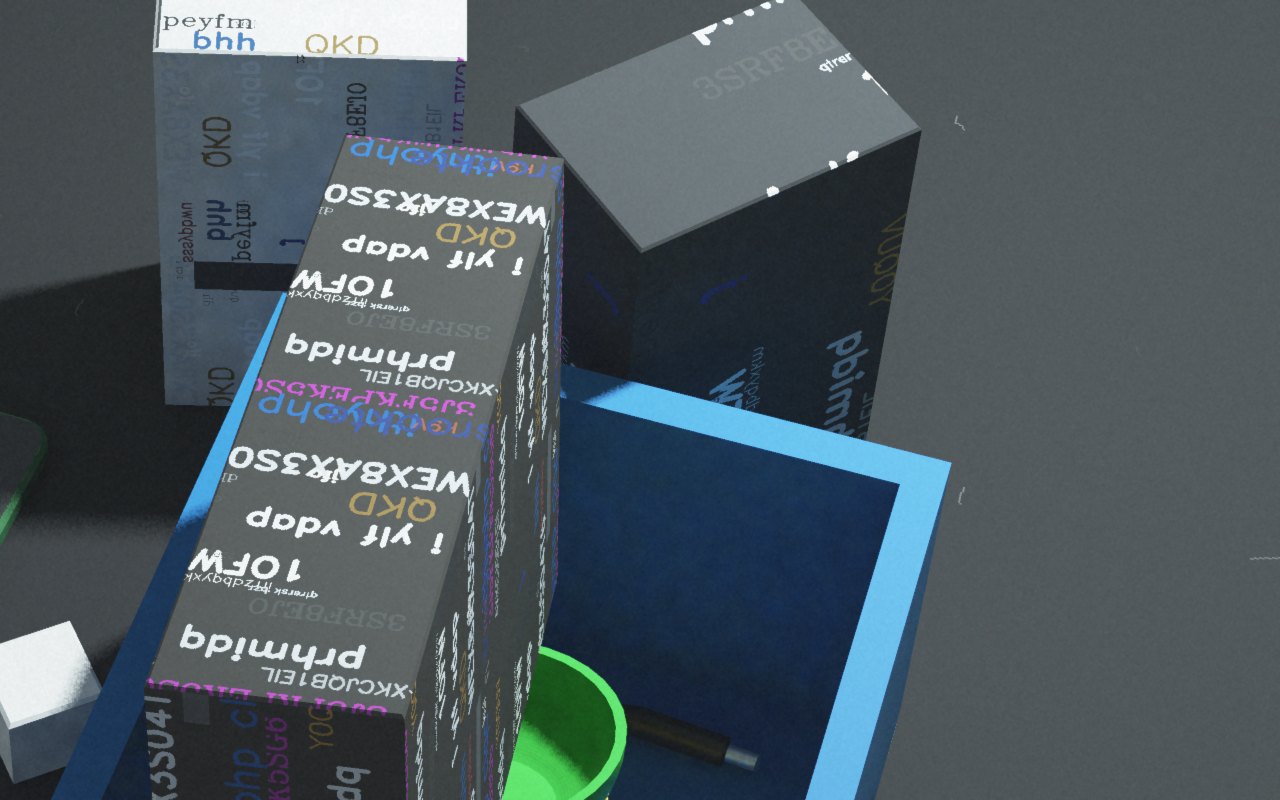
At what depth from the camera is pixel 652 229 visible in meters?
1.089

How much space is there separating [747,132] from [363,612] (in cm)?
28.6

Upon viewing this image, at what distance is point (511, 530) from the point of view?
99.5 cm

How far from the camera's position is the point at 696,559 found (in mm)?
1144

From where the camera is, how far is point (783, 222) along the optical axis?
111.5 cm

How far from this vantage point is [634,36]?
1375 millimetres

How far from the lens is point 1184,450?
4.160 ft

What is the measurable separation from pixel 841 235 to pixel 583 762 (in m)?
0.176

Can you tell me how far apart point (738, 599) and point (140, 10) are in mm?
356

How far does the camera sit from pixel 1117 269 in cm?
131.8

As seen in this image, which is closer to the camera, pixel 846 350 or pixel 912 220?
pixel 846 350

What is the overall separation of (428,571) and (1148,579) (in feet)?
1.326

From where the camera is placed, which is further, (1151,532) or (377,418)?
(1151,532)

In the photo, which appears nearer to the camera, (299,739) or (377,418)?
(299,739)

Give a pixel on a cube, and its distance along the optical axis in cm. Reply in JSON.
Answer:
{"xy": [43, 700], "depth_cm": 113.5}

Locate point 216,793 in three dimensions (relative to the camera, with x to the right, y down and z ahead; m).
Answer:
(-0.096, 0.089, 0.874)

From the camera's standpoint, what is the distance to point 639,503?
1.132 m

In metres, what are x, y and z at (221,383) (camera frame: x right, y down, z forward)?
(-0.134, -0.005, 1.242)
